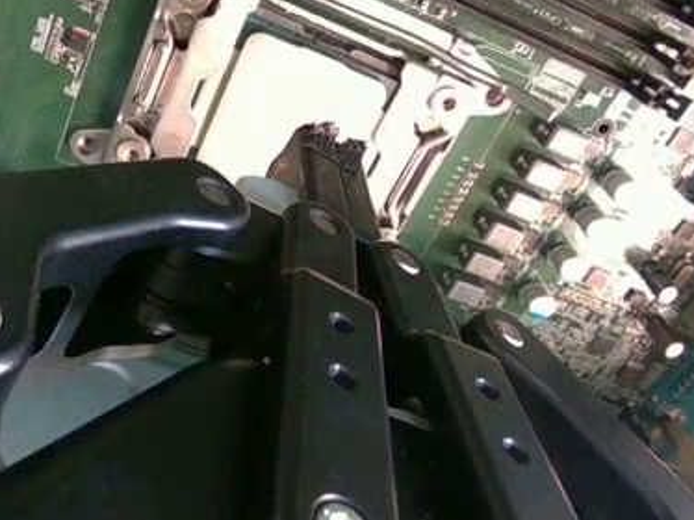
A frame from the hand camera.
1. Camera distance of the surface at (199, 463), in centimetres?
Around 7.3 centimetres.
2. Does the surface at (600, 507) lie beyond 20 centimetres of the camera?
No.
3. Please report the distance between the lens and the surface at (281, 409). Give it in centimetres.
Around 7.6 centimetres.
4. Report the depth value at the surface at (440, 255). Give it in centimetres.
Depth: 22.1 centimetres.
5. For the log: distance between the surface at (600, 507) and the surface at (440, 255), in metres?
Roughly 0.123 metres in a straight line.
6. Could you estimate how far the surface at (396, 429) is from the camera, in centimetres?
Depth: 9.3 centimetres.
